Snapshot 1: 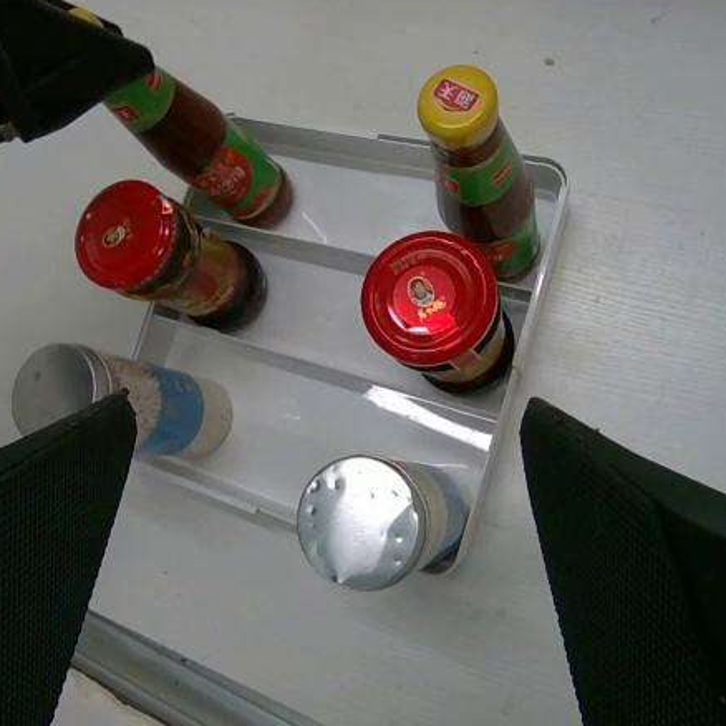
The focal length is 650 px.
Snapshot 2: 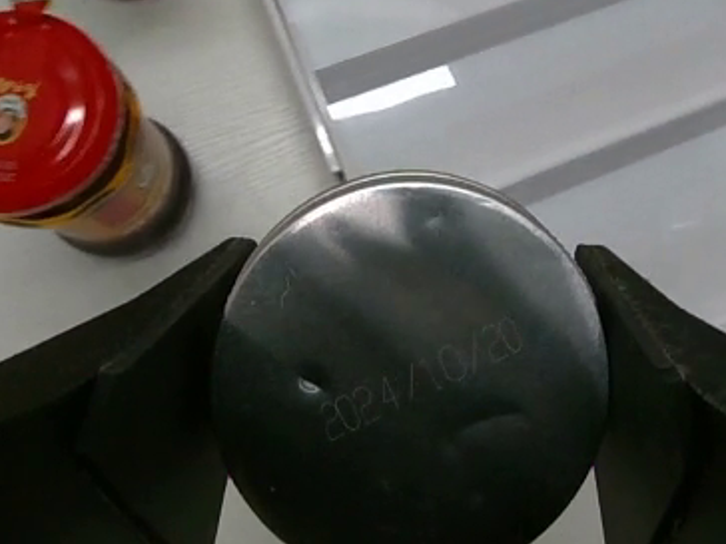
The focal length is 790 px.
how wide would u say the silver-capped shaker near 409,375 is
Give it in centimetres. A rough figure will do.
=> 6
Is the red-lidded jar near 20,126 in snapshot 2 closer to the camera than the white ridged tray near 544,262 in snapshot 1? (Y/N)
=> Y
